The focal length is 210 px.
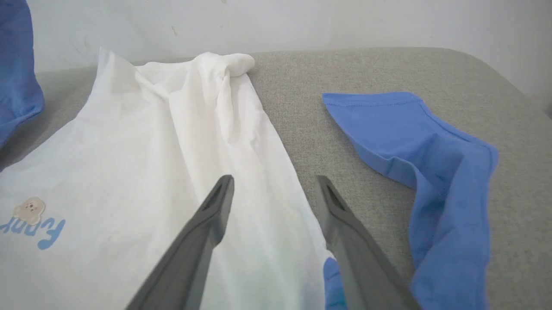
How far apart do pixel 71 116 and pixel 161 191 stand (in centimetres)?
19.4

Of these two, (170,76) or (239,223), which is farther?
(170,76)

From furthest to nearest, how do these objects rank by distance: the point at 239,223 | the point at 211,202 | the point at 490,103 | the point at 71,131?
the point at 490,103 → the point at 71,131 → the point at 239,223 → the point at 211,202

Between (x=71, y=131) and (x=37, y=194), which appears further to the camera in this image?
(x=71, y=131)

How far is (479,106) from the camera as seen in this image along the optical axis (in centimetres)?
23.3

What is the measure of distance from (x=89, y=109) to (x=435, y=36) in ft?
2.07

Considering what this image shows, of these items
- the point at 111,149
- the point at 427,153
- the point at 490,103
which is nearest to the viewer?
the point at 427,153

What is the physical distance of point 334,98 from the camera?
0.23m

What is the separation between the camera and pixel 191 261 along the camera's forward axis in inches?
2.53

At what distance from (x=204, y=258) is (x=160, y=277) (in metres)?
0.01

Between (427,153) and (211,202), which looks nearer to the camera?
(211,202)

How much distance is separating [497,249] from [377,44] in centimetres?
46.1

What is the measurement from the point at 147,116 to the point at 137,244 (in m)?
0.14

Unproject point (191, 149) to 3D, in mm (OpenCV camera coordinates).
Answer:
(-66, -3, 167)

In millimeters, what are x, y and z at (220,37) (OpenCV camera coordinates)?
(-121, -261, 472)

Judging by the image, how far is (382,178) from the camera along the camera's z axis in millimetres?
170

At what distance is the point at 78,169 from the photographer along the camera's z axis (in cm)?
18.4

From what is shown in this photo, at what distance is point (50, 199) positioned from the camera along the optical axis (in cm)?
16.6

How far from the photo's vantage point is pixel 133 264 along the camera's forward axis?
0.435ft

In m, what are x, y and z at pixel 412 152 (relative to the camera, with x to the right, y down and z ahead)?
(0.107, -0.001, 0.164)

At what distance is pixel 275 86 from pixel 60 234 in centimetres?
24.1

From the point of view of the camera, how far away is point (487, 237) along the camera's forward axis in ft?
0.37

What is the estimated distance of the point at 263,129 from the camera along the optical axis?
0.19 metres
